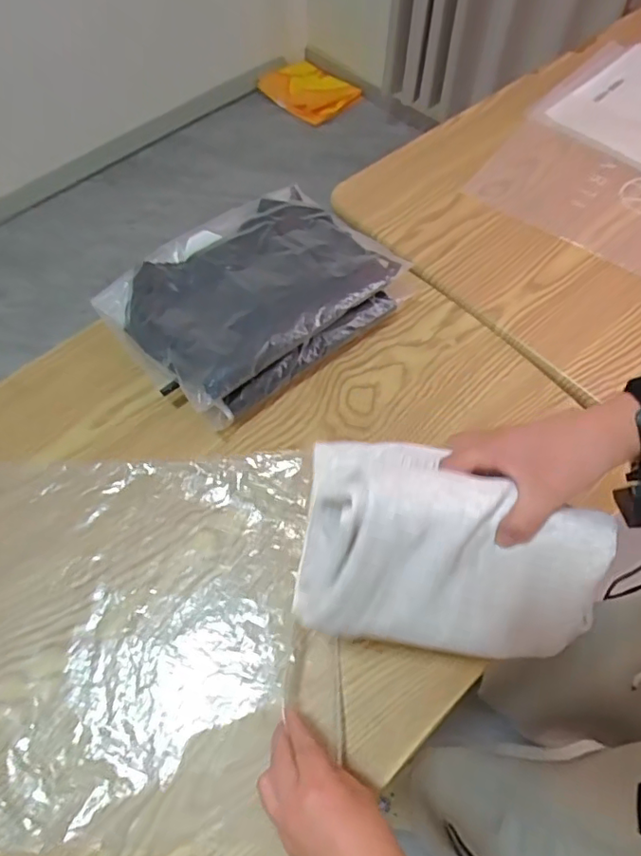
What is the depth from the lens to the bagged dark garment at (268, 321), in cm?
67.5
